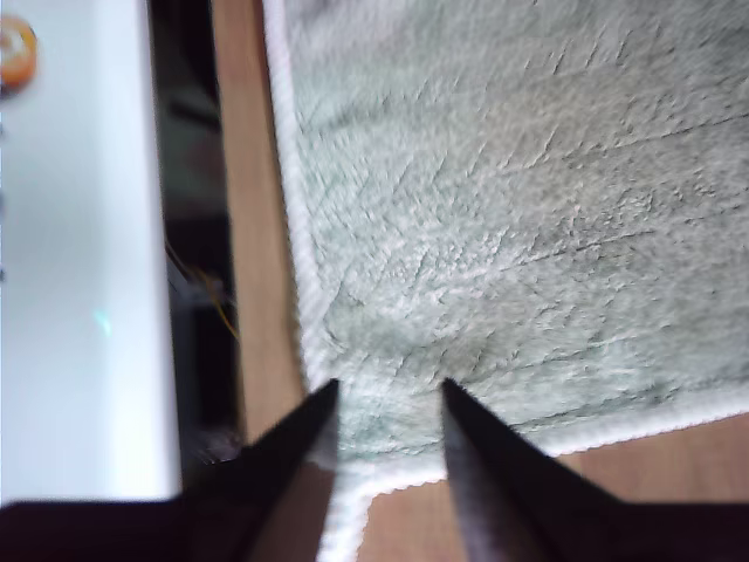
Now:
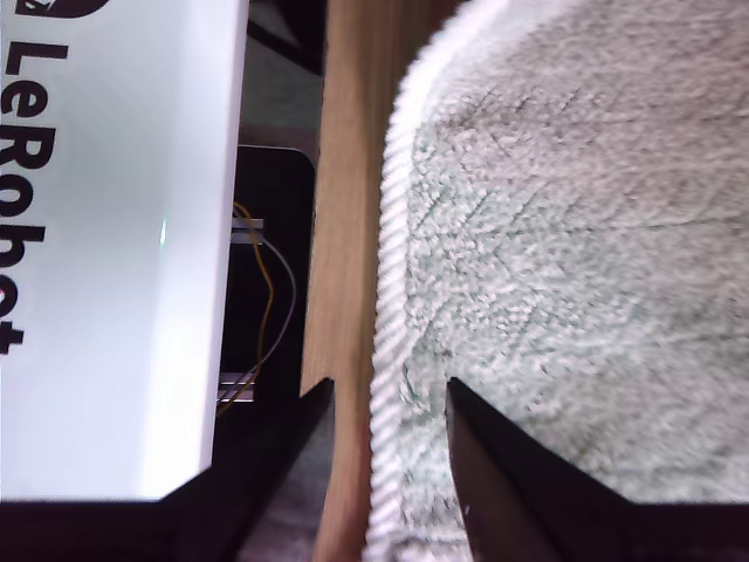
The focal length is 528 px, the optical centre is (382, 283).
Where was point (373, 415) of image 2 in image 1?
[308, 363]
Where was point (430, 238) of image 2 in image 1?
[329, 215]
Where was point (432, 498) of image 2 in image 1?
[367, 420]
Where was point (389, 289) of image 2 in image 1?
[302, 263]
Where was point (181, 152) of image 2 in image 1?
[113, 187]
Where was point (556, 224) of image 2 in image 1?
[429, 186]
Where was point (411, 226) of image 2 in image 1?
[311, 209]
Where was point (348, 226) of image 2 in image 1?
[261, 220]
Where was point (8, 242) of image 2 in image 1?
out of view
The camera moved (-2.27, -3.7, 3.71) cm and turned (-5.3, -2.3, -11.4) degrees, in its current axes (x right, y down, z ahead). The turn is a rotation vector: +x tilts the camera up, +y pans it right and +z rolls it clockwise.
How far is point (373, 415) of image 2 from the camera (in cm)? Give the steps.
In image 1: (308, 363)
Lens distortion: small
Corrected for the turn = (308, 363) rotated by (5.3, 2.3, 11.4) degrees = (321, 300)
Disparity in y = 300 − 415 = -115 px
Pixels from centre = 300 − 283 = 17 px
Depth = (focal length × move down − pixels from centre × move ahead) ÷ disparity = (528 × (-3.7) − 17 × 3.71) ÷ (-115) = (-1953.6 − 63.07) ÷ (-115) = -2016.67 ÷ (-115) = 17.5 cm
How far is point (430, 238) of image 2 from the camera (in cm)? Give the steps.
In image 1: (329, 215)
Lens distortion: small
Corrected for the turn = (329, 215) rotated by (5.3, 2.3, 11.4) degrees = (369, 158)
Disparity in y = 158 − 238 = -80 px
Pixels from centre = 158 − 283 = -125 px
Depth = (focal length × move down − pixels from centre × move ahead) ÷ disparity = (528 × (-3.7) − (-125) × 3.71) ÷ (-80) = (-1953.6 − (-463.75)) ÷ (-80) = -1489.85 ÷ (-80) = 18.6 cm
